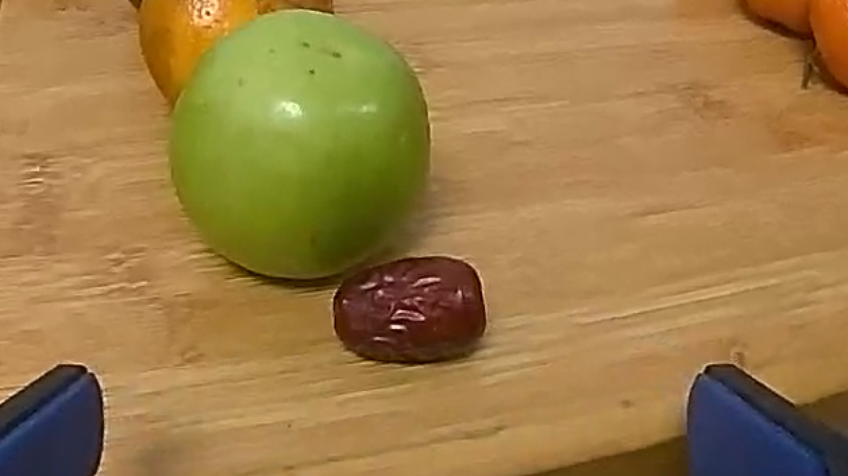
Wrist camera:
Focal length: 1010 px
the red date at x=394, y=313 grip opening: 0.9 in.
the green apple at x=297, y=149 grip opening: 2.2 in.
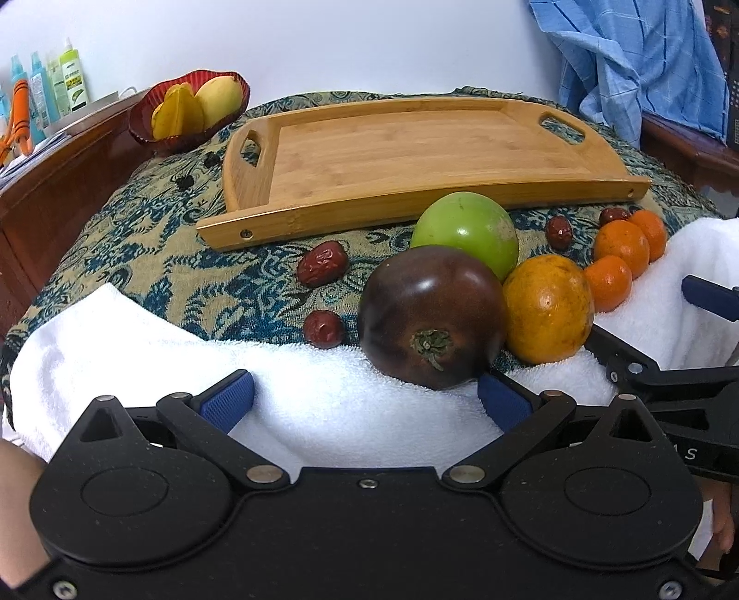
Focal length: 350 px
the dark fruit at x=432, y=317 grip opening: 2.4 in.
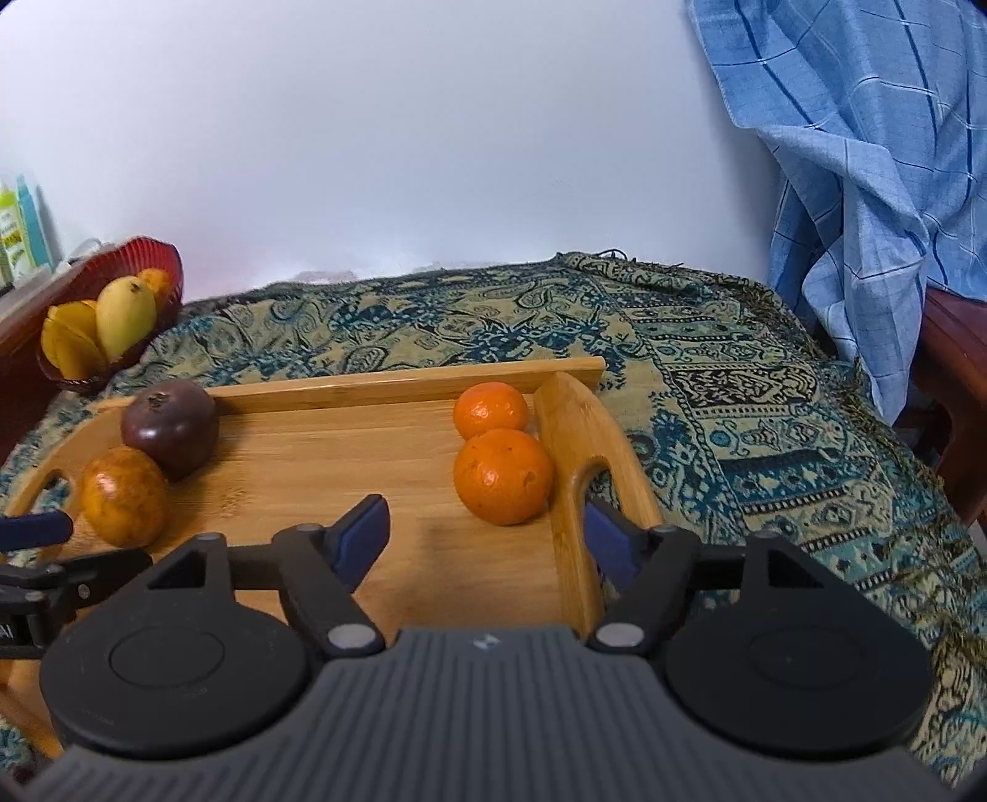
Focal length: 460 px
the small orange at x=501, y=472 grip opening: 1.7 in.
